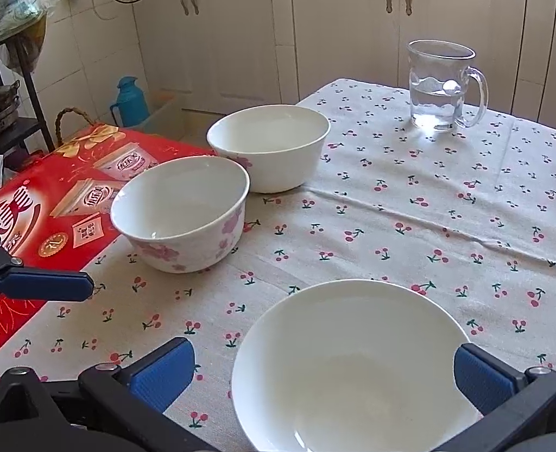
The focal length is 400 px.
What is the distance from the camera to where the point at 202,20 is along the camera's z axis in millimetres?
1452

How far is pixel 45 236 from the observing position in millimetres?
419

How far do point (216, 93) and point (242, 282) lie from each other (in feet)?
4.956

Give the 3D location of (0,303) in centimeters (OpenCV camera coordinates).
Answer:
(-28.7, 7.3, 33.7)

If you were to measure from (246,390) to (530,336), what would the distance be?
18.5 cm

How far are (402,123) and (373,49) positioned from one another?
2.751 ft

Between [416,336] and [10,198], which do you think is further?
[10,198]

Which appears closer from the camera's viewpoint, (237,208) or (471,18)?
(237,208)

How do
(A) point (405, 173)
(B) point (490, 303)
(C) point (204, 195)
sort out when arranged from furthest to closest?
(A) point (405, 173) > (C) point (204, 195) > (B) point (490, 303)

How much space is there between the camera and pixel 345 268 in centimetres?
29.1

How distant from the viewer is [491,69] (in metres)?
0.991

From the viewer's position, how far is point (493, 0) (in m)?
0.866

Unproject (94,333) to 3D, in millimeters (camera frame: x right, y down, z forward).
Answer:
(-136, 75, 266)

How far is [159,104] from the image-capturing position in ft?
5.861

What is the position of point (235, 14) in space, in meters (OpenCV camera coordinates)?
(-0.175, -0.787, 1.361)

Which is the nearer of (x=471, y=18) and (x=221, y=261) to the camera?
(x=221, y=261)

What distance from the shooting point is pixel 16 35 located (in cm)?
93.5

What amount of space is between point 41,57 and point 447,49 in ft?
5.094

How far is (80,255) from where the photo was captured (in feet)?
1.242

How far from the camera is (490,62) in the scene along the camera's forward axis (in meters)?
0.980

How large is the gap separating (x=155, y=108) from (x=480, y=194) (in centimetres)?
169.6

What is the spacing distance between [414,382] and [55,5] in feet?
4.214

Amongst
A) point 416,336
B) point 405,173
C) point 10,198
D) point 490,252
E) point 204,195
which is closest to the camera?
point 416,336
